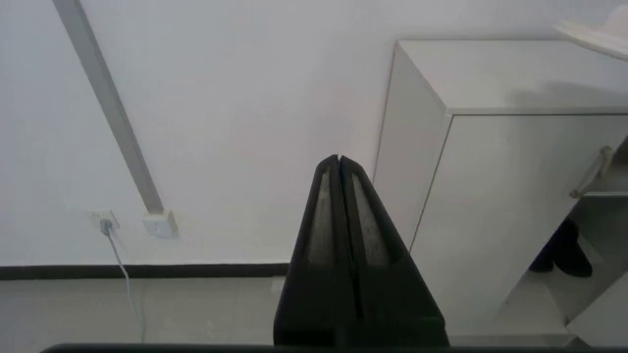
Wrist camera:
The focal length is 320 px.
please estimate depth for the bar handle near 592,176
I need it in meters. Approximately 0.447 meters.
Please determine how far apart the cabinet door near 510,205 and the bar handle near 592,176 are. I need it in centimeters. Approximately 10.8 centimeters.
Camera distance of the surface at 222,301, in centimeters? Approximately 96.9 centimeters.
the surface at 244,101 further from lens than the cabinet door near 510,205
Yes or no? Yes.
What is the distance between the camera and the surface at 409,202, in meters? Approximately 0.514 meters.
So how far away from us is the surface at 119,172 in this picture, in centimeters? Approximately 75.9 centimeters.
